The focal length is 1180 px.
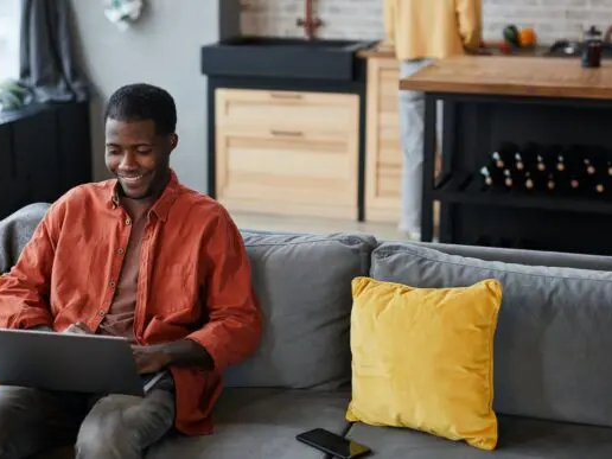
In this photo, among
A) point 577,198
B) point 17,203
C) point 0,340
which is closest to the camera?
point 0,340

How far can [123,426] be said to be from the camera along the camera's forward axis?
2.55 m

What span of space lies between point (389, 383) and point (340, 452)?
21cm

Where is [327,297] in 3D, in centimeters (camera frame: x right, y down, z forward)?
(6, 17, 297)

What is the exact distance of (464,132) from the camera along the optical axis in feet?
16.0

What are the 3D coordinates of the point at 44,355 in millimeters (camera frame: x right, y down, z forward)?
(-582, 280, 2605)

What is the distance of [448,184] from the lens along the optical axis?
471 cm

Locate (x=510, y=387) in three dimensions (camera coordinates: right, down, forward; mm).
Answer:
(484, 374, 2807)

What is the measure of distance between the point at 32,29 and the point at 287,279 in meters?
3.90

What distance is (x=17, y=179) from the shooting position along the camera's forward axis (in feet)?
19.1

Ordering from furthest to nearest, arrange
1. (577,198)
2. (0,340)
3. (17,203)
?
(17,203) → (577,198) → (0,340)

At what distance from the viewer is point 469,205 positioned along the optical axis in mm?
4944

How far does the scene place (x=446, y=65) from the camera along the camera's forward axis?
4862mm

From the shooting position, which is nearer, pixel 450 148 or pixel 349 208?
pixel 450 148

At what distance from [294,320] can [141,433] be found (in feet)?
1.85

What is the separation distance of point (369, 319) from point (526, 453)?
468 millimetres

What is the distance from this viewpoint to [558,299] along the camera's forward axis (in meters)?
2.80

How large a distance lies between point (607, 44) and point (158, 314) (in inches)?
158

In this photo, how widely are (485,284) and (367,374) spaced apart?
348mm

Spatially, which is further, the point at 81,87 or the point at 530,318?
the point at 81,87

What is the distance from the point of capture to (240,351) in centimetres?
286

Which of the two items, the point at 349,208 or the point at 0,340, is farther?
the point at 349,208

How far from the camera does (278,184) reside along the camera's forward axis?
6.50 metres
